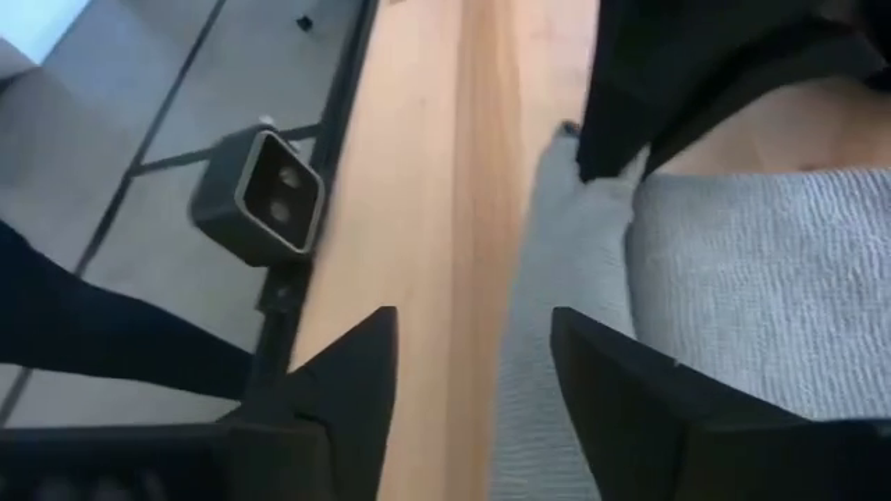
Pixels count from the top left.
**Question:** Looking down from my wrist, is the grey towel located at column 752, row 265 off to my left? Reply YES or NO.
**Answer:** NO

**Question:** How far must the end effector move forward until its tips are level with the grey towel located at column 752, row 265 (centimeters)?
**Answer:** ~5.3 cm

